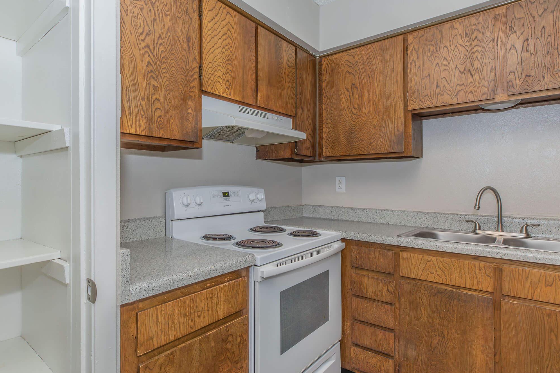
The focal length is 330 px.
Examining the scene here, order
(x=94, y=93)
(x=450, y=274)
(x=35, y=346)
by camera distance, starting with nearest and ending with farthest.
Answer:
(x=94, y=93) → (x=35, y=346) → (x=450, y=274)

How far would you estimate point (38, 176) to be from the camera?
1.05 metres

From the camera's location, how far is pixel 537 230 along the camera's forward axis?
188 centimetres

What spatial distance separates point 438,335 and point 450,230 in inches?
26.7

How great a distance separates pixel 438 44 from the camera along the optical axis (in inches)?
76.3

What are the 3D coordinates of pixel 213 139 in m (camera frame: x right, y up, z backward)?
(-0.41, 0.29, -1.97)

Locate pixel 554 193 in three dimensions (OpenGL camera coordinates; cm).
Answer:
(149, -3, -187)

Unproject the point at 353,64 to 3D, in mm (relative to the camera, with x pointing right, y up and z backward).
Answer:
(496, 830, -2242)

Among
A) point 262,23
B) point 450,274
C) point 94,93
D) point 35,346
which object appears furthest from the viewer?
point 262,23

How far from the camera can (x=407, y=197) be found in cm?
231

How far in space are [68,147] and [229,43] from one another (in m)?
1.09

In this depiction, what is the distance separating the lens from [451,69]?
6.22 feet

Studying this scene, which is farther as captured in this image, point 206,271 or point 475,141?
point 475,141

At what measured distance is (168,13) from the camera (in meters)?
1.38

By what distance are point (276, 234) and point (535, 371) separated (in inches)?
50.4

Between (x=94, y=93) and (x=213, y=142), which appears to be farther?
(x=213, y=142)

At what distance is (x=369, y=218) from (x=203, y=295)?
157cm

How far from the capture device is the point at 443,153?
86.3 inches

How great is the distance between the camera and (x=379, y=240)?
185cm

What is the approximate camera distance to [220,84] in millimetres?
1661

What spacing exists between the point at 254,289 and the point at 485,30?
1.80 m

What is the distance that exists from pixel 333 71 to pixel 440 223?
4.08 feet

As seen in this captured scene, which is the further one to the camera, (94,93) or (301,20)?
(301,20)
